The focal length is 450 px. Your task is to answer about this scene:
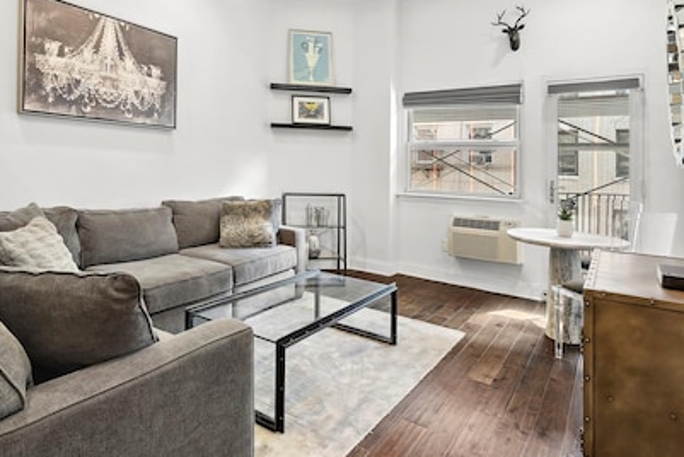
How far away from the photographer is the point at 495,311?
3.87 m

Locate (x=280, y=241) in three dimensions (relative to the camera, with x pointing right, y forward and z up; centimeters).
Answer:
(-55, 390, -9)

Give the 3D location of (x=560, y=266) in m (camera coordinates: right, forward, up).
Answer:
(1.47, 3.21, -0.24)

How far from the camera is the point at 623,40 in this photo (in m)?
3.75

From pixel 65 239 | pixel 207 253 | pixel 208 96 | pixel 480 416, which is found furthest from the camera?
pixel 208 96

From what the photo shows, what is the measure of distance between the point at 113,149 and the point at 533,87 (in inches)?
145

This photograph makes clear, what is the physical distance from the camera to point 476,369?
2779 mm

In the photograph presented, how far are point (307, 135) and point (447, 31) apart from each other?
1.82 meters

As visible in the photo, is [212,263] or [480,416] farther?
[212,263]

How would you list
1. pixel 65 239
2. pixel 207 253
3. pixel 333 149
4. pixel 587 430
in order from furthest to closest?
pixel 333 149, pixel 207 253, pixel 65 239, pixel 587 430

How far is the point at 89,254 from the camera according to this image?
2.84m

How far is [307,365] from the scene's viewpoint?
268 centimetres

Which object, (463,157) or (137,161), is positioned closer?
(137,161)

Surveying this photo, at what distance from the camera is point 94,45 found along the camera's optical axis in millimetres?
2933

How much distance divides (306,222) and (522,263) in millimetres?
2232

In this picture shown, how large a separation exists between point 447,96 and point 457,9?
0.89 meters

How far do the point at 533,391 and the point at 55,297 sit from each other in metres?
2.33

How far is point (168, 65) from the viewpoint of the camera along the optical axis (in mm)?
3474

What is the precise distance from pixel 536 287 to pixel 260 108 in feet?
10.5

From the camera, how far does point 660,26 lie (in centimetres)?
362

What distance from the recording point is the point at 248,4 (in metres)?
4.28

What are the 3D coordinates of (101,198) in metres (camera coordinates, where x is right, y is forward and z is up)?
(-1.79, 3.19, 0.23)

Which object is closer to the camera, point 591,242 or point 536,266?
point 591,242
